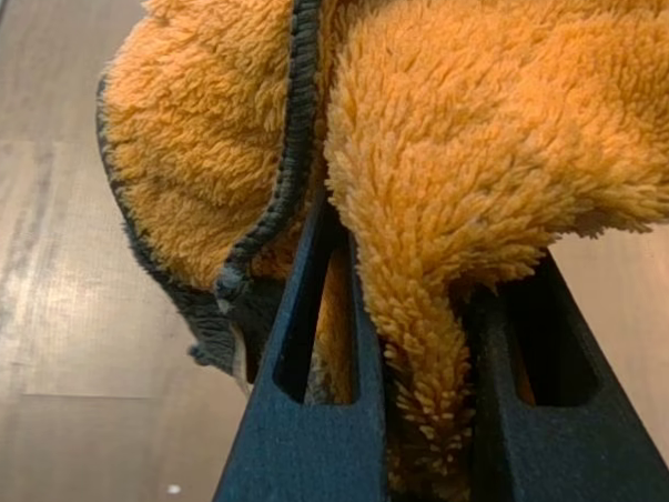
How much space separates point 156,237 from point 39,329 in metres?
0.672

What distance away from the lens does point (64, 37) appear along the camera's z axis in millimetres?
912

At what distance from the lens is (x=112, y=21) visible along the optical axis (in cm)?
92.5

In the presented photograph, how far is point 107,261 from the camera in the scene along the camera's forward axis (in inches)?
30.74

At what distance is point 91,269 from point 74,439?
0.179m

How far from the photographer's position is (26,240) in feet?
2.581

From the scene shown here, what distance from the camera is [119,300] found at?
0.763 meters

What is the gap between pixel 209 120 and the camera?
0.126 metres

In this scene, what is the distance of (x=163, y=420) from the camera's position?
2.336 ft

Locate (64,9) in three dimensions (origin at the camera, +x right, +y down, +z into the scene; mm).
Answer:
(-361, -323, 932)

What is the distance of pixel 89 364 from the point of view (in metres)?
0.731

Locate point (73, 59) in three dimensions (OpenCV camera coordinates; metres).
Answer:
(-0.334, -0.246, 0.897)

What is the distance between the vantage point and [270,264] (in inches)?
4.97

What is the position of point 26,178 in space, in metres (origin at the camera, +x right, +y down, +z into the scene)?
(-0.357, -0.085, 0.821)
